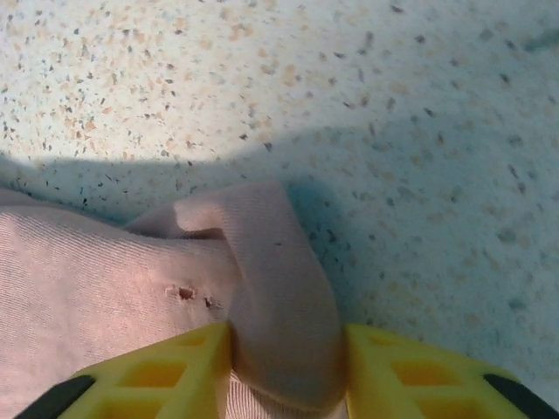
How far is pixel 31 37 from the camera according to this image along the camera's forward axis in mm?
125

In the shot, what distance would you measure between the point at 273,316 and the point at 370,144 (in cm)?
5.0

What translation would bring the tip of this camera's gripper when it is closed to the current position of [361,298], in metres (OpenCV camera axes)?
(0.021, -0.011, 0.003)

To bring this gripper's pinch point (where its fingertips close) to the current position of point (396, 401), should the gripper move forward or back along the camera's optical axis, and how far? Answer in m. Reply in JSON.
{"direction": "back", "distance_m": 0.038}

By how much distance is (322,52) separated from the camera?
0.296 feet

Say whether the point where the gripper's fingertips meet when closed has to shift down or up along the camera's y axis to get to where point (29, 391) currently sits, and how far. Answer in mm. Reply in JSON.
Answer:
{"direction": "down", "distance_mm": 29}

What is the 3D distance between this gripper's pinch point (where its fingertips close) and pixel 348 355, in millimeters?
17

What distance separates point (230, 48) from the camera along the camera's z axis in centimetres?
9.9

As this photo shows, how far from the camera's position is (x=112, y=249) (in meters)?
0.10

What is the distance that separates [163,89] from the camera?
4.29 inches

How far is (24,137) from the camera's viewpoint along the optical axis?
13.4 cm

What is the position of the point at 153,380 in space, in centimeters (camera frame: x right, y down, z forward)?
(-2.7, 3.6, 7.2)

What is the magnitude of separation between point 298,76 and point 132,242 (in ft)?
0.22

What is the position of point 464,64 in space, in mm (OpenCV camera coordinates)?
(43, -35, 79)

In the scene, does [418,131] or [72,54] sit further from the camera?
[72,54]

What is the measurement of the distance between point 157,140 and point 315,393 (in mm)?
89

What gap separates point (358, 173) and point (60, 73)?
0.11 metres

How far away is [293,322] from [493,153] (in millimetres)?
63

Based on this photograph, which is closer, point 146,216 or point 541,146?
point 541,146

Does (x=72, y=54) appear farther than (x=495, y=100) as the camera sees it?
Yes

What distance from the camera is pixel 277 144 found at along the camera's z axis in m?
0.10

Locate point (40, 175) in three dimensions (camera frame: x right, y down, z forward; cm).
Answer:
(-9.5, -1.5, 13.4)

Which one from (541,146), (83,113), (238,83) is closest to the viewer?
(541,146)

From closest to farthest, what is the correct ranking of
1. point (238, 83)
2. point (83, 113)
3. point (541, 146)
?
point (541, 146), point (238, 83), point (83, 113)

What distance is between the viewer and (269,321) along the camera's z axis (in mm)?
84

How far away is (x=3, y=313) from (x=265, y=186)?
10.3 centimetres

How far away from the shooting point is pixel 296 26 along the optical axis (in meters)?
0.09
